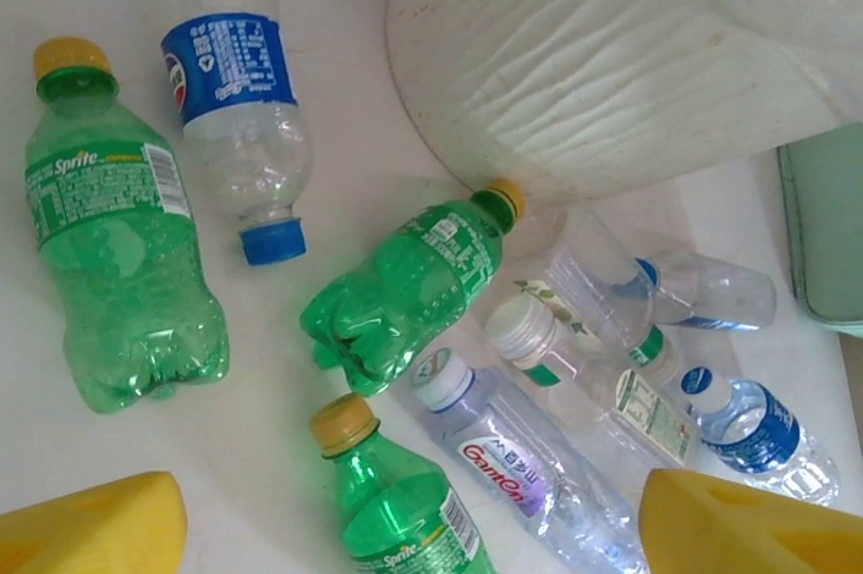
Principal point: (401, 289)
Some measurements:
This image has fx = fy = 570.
Describe the caps's position with the gripper's fingertips as the reference point: three values x, y, z in cm, camera axes x right, y down, z forward.
(-6.4, -5.7, 18.0)
Output the position of the green bottle minus the position of the fingertips, along camera axes x right, y down, z forward, in cm.
(-10.8, -3.7, 12.0)
